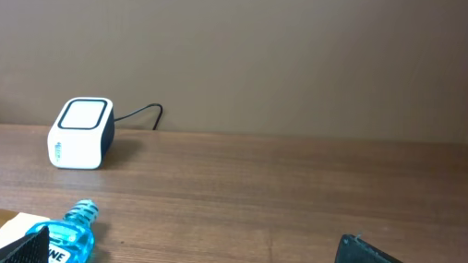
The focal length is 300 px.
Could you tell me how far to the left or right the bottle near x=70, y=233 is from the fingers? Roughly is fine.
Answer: 13 centimeters to the left
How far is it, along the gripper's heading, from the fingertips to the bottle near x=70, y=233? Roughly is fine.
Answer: 17 centimeters
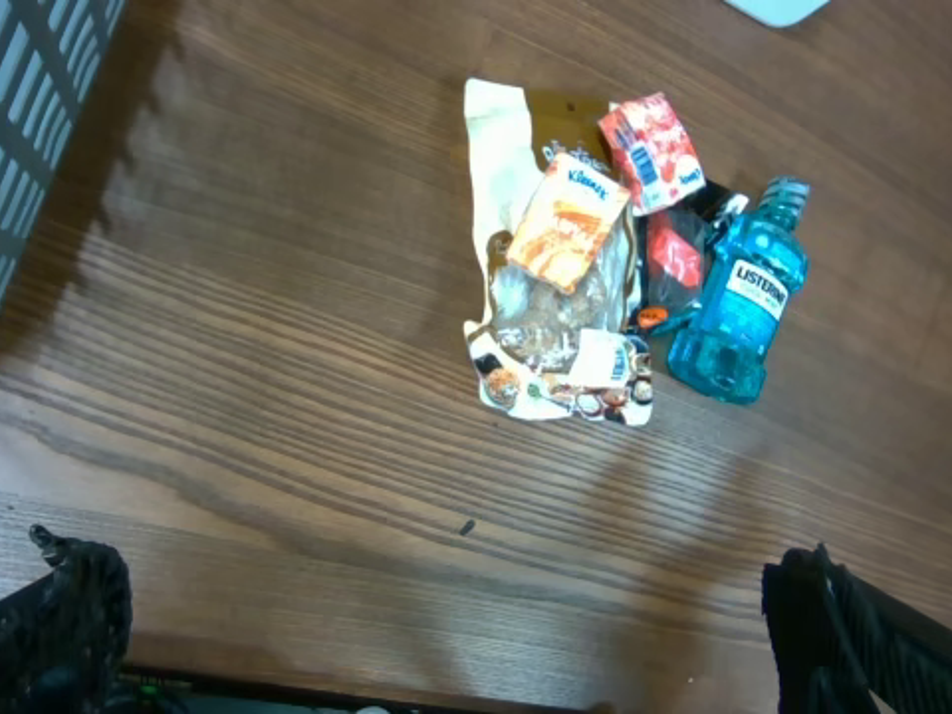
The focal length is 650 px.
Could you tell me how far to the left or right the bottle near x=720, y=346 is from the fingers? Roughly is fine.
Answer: 19 centimeters to the right
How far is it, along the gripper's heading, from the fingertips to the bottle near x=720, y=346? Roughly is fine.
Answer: 35 centimeters
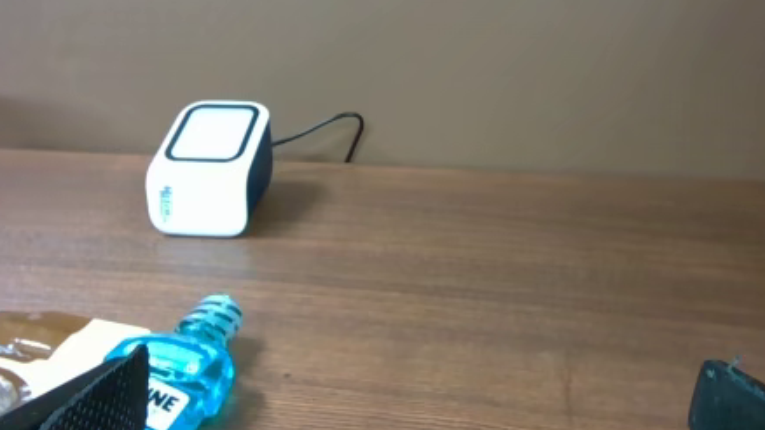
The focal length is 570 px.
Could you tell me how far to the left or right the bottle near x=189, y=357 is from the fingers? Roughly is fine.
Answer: 13 centimeters to the left
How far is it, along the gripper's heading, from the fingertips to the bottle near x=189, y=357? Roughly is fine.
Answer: 17 centimeters
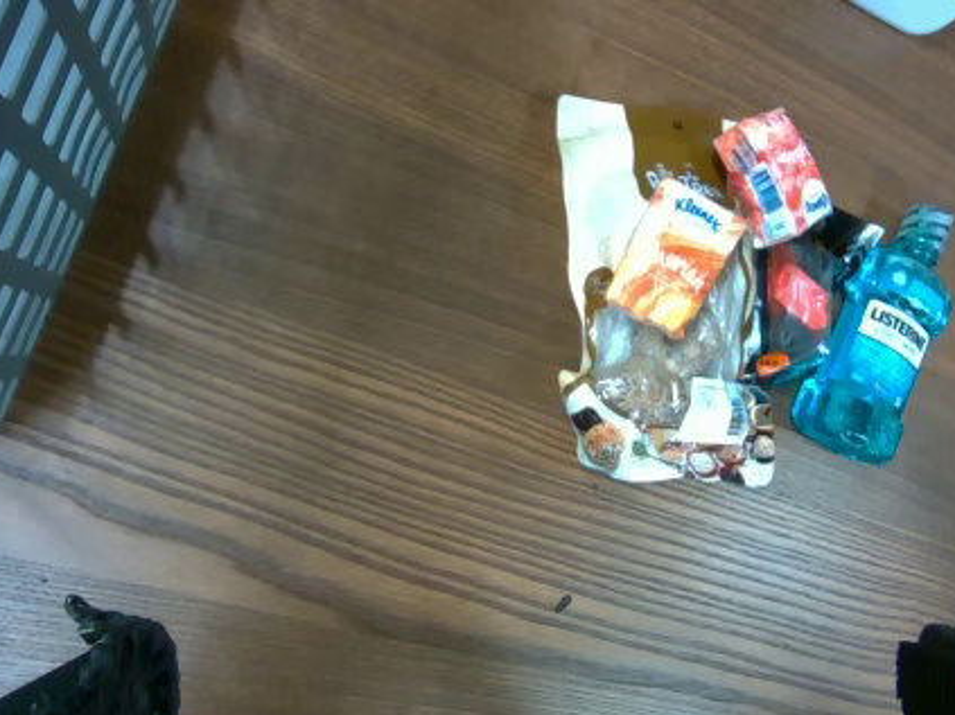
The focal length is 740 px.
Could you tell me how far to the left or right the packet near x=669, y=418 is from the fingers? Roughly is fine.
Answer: 7 centimeters to the right
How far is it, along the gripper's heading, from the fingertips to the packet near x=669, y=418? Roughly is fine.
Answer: 31 centimeters
